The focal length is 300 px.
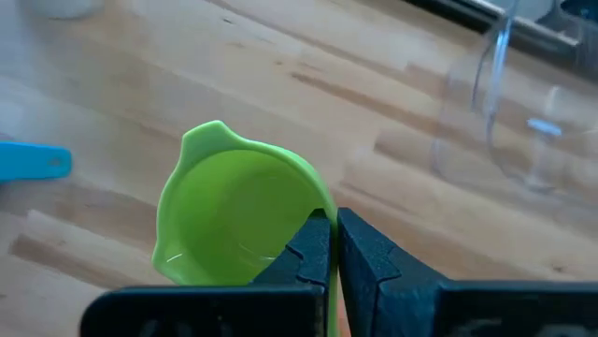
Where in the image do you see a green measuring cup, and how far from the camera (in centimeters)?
[234,220], 13.4 centimeters

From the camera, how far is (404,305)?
49 millimetres

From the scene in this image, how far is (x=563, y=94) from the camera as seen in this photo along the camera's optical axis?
14.09 inches

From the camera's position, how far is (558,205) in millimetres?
341

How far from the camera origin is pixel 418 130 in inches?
13.22

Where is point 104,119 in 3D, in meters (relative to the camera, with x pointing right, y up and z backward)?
(-0.204, 0.050, -0.306)

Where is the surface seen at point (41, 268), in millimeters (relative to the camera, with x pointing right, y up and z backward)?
(-249, -94, -283)

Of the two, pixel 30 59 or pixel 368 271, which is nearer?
pixel 368 271

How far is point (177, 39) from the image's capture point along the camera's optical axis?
0.323 metres

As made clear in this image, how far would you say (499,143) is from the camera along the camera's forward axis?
343 mm

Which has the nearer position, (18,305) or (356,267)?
(356,267)

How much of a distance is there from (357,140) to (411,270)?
272 millimetres

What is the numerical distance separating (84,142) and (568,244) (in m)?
0.530

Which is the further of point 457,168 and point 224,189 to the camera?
point 457,168

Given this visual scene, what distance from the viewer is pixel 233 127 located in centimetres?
31.7

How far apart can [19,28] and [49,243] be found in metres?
0.222

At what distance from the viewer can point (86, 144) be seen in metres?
0.301

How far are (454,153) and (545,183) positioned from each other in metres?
0.113
